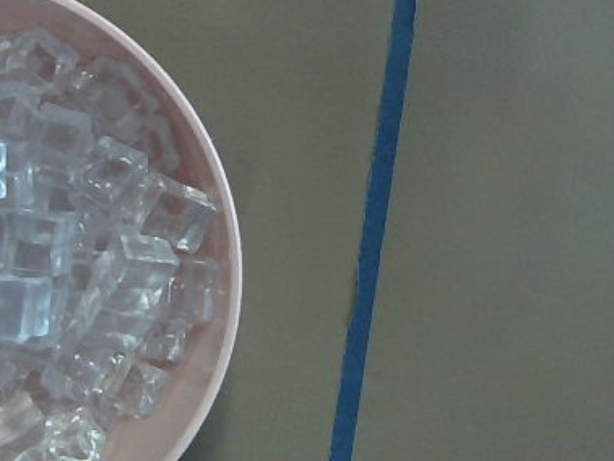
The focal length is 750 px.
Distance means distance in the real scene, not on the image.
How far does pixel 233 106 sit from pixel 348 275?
0.09 m

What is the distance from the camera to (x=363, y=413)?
0.35 metres

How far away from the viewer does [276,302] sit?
345 mm

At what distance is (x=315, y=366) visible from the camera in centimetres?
34.8

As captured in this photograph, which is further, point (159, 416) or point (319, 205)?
point (319, 205)

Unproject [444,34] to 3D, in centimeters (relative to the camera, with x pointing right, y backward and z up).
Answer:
(6.0, -33.2, 8.6)

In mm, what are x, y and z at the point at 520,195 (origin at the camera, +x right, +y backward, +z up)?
(94, -342, 16)

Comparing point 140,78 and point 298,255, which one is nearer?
point 140,78

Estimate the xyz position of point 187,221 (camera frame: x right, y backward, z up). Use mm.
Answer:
(-44, -274, 3)

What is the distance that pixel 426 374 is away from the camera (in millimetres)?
350

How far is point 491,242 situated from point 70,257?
0.600 ft

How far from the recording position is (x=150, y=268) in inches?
10.86

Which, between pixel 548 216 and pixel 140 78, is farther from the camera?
pixel 548 216

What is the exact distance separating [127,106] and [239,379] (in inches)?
5.54

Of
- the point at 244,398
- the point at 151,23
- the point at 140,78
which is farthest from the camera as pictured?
the point at 244,398

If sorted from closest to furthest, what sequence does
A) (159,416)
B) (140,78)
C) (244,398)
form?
1. (140,78)
2. (159,416)
3. (244,398)

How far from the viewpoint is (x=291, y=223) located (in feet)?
1.12

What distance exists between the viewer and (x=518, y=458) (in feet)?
1.17

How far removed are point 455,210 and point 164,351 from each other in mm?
142

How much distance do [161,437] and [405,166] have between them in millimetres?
155

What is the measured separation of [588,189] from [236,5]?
17.6 centimetres

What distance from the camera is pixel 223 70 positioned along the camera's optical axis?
1.084 feet

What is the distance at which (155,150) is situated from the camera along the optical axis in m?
0.28
